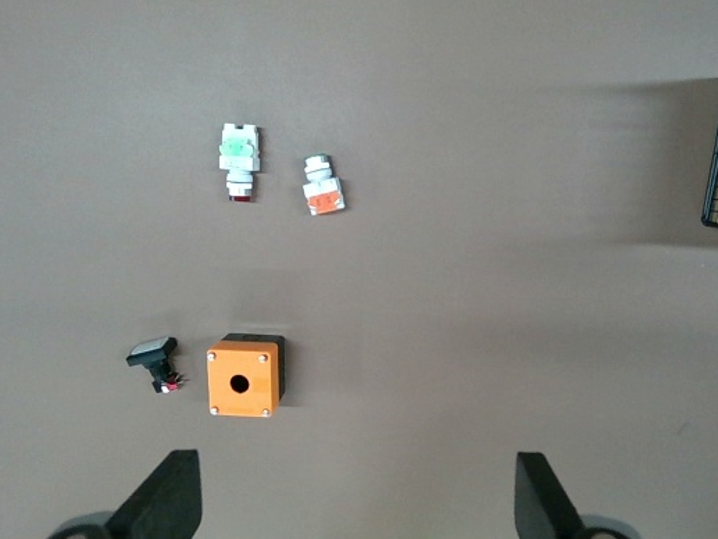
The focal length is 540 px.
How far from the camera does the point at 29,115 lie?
63.4 centimetres

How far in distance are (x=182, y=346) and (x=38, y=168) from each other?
263mm

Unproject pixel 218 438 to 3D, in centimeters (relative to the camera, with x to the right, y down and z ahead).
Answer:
(-17.6, 21.3, 68.5)

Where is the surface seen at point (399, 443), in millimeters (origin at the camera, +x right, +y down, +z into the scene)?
(50, 216, 660)

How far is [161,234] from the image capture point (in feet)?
2.11

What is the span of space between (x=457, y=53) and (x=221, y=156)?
0.910 feet

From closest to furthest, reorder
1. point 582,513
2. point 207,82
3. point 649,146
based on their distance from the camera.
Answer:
1. point 649,146
2. point 207,82
3. point 582,513

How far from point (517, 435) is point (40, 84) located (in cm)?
68.5

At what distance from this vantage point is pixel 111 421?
2.286 feet

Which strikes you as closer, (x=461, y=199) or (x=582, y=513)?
(x=461, y=199)

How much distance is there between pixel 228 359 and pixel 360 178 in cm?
24.7

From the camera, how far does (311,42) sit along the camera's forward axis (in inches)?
23.01

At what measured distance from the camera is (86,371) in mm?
687

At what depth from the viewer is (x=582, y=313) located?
60.4 cm

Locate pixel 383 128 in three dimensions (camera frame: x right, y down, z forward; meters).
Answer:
(0.028, -0.154, 0.593)

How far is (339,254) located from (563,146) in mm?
275

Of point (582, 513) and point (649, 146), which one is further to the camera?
point (582, 513)

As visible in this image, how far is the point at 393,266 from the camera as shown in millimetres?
620

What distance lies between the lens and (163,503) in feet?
0.42

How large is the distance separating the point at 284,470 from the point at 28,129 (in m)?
0.50

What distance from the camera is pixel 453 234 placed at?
605mm

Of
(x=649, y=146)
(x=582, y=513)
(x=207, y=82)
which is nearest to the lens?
(x=649, y=146)
